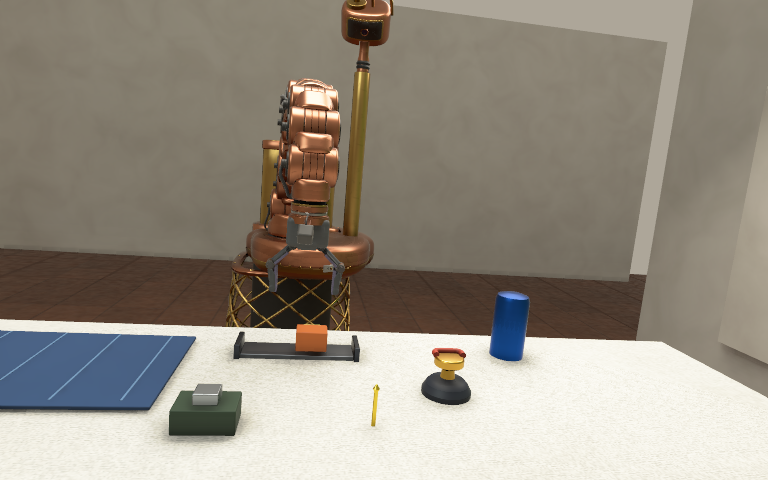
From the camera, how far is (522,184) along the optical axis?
5.220 metres

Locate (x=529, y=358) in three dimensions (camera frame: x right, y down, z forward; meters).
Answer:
(0.289, 0.235, 0.977)

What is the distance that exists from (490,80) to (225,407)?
193.29 inches

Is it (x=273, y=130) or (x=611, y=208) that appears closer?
(x=273, y=130)

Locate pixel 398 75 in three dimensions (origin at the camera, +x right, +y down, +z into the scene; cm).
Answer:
(14.3, -162.5, 486.1)

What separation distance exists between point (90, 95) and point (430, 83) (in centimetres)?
318.9

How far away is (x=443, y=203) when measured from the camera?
202.13 inches

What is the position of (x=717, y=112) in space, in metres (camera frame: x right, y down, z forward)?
(1.884, -0.720, 2.781)

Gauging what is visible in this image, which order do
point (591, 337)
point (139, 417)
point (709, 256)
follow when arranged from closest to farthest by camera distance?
point (139, 417), point (709, 256), point (591, 337)

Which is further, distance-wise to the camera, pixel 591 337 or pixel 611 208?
pixel 611 208

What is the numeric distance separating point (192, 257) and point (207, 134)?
1.211 meters

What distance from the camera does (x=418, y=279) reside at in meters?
4.805

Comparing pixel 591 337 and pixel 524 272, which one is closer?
pixel 591 337

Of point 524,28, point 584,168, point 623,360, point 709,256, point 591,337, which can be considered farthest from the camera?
point 584,168

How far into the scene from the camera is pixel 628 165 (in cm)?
535.3

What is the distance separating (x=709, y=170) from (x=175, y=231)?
4388 mm

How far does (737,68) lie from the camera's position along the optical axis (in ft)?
8.746

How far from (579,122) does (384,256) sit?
2498mm

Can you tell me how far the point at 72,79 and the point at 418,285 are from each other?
3.667 m

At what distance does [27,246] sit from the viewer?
15.229 ft

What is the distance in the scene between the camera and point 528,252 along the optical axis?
17.567 feet

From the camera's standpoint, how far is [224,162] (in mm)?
4766

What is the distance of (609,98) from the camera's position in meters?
5.200
